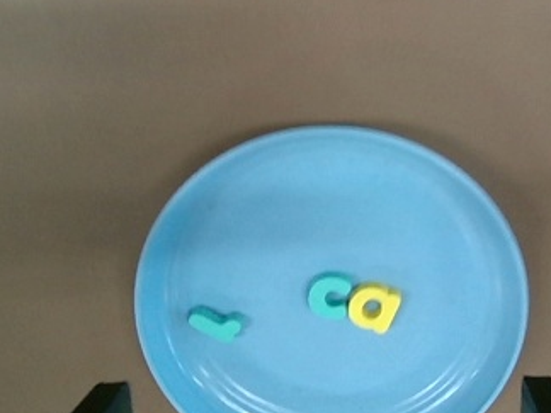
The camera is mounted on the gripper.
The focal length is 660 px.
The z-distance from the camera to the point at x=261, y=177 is 332mm.
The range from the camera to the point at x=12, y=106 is 341mm.
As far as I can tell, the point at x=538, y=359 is 361mm from the camera.
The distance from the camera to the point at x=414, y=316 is 353mm.
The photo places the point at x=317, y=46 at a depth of 313mm.
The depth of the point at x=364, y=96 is 319mm.
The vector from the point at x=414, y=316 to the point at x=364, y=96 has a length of 122mm.
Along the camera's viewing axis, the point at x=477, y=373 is 351mm out.
